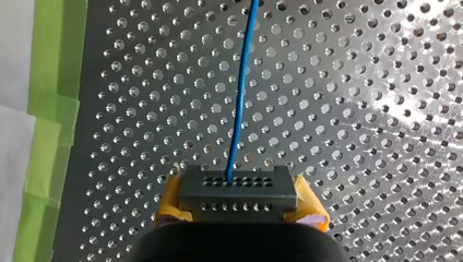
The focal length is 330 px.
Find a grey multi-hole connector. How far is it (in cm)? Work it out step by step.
Position in the image: (252, 199)
Edge pixels: (179, 194), (295, 194)
Span in the image = 295 - 179 = 116 px
Real span ≈ 4.1 cm
Depth = focal length · real span / span in the image = 330 · 4.1 / 116 = 11.7 cm
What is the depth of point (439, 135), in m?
0.30
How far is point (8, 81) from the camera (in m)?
0.32
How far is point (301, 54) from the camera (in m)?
0.30
